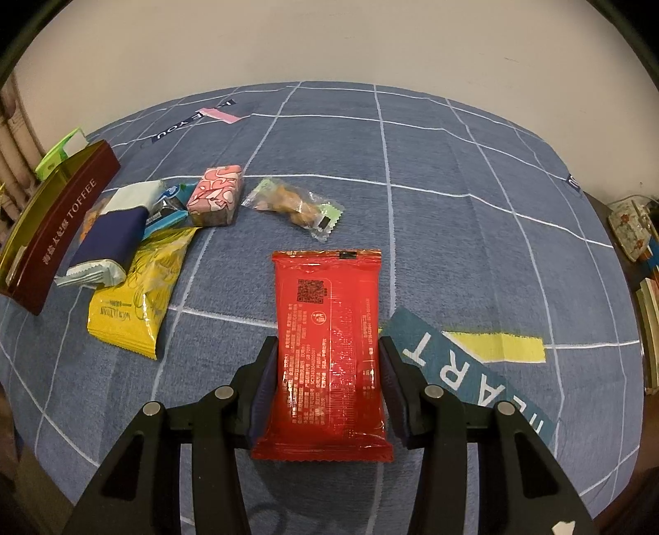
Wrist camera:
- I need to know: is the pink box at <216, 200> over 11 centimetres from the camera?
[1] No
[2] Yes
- 2
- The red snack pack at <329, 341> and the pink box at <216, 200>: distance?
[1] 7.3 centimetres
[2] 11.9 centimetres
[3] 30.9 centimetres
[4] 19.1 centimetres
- 2
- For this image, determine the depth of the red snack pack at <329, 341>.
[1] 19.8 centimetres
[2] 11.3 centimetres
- 2
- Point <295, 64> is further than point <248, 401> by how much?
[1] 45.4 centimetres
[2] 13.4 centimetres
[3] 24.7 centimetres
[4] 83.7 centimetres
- 3
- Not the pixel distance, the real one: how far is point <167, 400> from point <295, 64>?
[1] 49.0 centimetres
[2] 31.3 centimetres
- 1
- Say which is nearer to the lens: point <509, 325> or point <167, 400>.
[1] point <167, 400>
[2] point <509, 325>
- 1
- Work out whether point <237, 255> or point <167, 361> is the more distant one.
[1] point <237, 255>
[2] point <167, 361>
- 1
